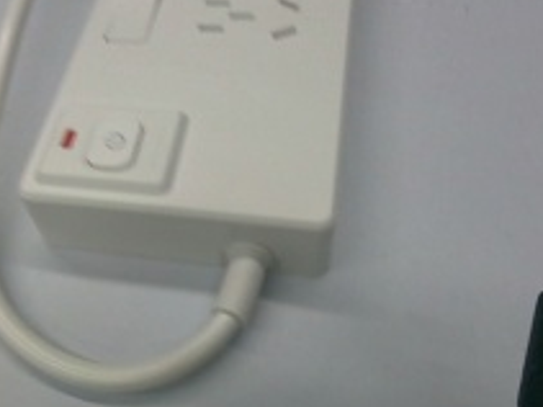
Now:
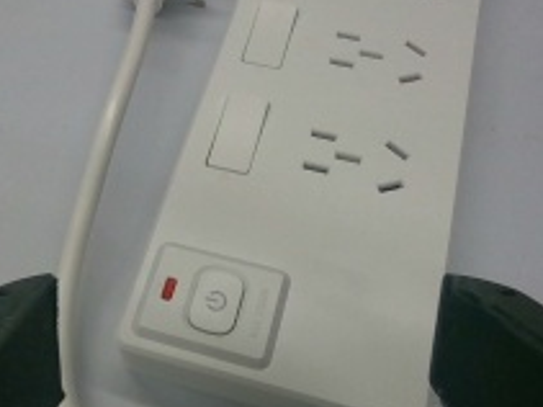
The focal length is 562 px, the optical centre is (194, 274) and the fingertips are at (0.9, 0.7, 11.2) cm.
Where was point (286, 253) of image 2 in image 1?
[184, 98]
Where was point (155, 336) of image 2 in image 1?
[56, 180]
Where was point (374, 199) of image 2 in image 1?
[269, 45]
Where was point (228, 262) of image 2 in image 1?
[126, 111]
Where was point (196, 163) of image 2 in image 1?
[95, 41]
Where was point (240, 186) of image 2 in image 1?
[138, 52]
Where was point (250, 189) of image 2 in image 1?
[148, 53]
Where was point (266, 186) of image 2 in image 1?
[163, 49]
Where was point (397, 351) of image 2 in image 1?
[301, 161]
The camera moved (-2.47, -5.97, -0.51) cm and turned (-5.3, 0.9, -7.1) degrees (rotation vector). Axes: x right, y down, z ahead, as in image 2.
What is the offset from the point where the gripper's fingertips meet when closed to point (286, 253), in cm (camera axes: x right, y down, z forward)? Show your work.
Match in image 1: (184, 98)
Lens distortion: small
Corrected for the turn = (184, 98) rotated by (5.3, -0.9, 7.1) degrees = (201, 39)
Parallax in y = 39 - 253 = -214 px
Pixels from centre = 39 - 274 = -235 px
Depth = (focal length * move down - pixels from centre * move ahead) / parallax = (562 * (-5.97) - (-235) * (-0.51)) / (-214) = (-3355.14 - 119.85) / (-214) = -3474.99 / (-214) = 16.2 cm
Right of the camera = (x - centre x) * depth / focal length = (286 - 194) * 16.2 / 562 = 2.7 cm
Down from the camera = (y - centre y) * depth / focal length = (253 - 274) * 16.2 / 562 = -0.6 cm
From the fingertips = (right, down, depth) - fingertips = (2.7, -0.6, 16.2) - (0.9, 0.7, 11.2) = (1.8, -1.3, 5.0) cm
Would the fingertips close on that exact spot? no
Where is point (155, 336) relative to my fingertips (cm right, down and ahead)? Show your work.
Match in image 1: (56, 180)
Lens distortion: small
Corrected for the turn = (56, 180) rotated by (5.3, -0.9, 7.1) degrees = (60, 108)
Parallax in y = 108 - 336 = -228 px
Pixels from centre = 108 - 274 = -166 px
Depth = (focal length * move down - pixels from centre * move ahead) / parallax = (562 * (-5.97) - (-166) * (-0.51)) / (-228) = (-3355.14 - 84.66) / (-228) = -3439.8 / (-228) = 15.1 cm
Right of the camera = (x - centre x) * depth / focal length = (155 - 194) * 15.1 / 562 = -1.0 cm
Down from the camera = (y - centre y) * depth / focal length = (336 - 274) * 15.1 / 562 = 1.7 cm
From the fingertips = (right, down, depth) - fingertips = (-1.0, 1.7, 15.1) - (0.9, 0.7, 11.2) = (-1.9, 1.0, 3.9) cm
Would the fingertips close on that exact spot? no
